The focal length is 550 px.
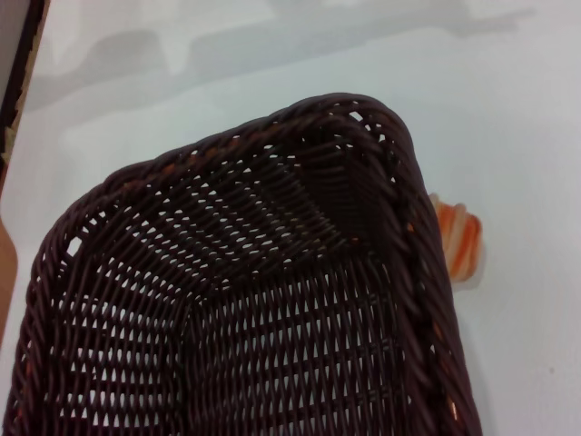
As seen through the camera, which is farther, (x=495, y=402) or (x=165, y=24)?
(x=165, y=24)

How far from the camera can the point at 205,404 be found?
418mm

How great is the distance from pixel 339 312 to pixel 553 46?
276mm

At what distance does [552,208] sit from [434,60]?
0.166 metres

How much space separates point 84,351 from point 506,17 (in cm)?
42.8

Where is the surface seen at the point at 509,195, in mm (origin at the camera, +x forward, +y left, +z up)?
(418, -161, 18)

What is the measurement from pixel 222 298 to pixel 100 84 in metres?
0.320

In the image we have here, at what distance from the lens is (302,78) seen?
0.524 meters

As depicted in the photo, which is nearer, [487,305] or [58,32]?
[487,305]

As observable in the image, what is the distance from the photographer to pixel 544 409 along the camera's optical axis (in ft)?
1.183

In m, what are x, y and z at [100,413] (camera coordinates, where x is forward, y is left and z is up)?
(0.383, 0.136, -0.134)

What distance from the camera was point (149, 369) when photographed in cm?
42.1

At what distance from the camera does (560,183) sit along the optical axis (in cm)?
40.8

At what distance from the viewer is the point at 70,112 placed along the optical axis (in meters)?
0.625

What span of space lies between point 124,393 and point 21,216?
0.287 m

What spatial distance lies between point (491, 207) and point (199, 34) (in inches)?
14.21

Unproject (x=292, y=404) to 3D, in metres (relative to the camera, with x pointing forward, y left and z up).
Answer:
(0.391, 0.003, -0.131)

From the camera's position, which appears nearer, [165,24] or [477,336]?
[477,336]

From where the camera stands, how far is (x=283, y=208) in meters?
0.400

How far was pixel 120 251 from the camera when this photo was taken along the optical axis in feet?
1.329

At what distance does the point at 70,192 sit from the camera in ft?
1.900
